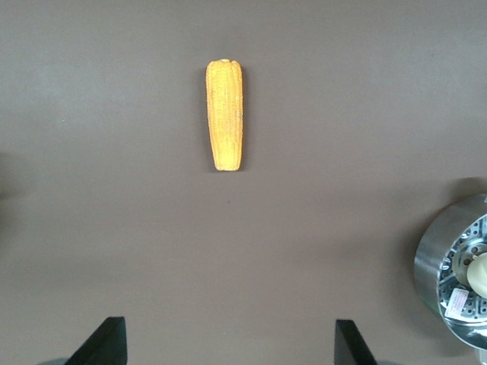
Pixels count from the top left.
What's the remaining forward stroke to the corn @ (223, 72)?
~338 mm
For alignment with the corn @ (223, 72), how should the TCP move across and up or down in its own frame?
left by 32 mm, up by 191 mm
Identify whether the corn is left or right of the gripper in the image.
left
